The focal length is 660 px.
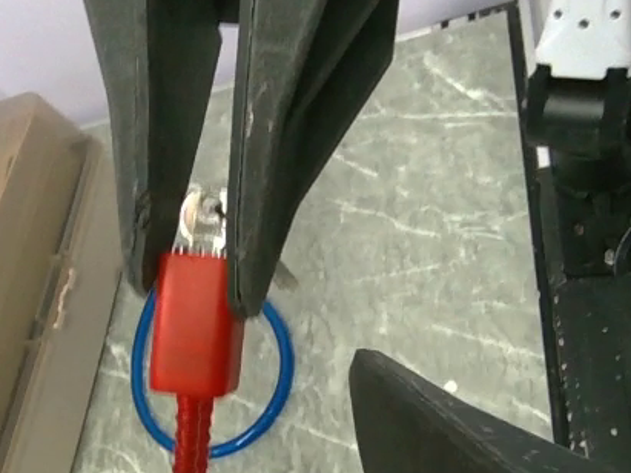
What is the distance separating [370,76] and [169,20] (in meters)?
0.054

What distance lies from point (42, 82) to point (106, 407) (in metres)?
0.522

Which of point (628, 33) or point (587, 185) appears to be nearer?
point (628, 33)

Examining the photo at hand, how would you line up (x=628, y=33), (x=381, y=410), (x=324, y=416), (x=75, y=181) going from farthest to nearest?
(x=75, y=181)
(x=324, y=416)
(x=628, y=33)
(x=381, y=410)

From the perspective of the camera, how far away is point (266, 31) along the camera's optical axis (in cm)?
11.8

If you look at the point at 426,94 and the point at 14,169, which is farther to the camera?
the point at 426,94

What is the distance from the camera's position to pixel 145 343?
0.710 metres

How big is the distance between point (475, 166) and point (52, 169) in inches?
17.09

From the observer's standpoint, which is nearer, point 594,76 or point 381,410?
point 381,410

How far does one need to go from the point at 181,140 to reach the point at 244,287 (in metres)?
0.036

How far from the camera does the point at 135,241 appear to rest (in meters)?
0.133

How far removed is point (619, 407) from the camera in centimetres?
53.2

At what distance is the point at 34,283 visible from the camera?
63.9 centimetres

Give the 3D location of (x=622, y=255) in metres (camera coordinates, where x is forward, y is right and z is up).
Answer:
(0.578, 0.238, -0.017)

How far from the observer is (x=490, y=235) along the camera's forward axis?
2.114 feet

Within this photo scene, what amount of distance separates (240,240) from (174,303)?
0.020 meters

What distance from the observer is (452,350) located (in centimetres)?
59.6

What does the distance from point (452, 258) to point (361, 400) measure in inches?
20.16

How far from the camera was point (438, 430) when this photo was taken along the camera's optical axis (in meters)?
0.102

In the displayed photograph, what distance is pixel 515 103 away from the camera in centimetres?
71.5

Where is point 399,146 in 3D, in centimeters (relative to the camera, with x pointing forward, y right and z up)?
(73.6, 8.4, 9.3)

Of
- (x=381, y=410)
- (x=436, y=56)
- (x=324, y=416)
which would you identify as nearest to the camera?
(x=381, y=410)

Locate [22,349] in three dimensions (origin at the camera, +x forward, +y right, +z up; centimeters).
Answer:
(61.1, -28.9, -11.1)
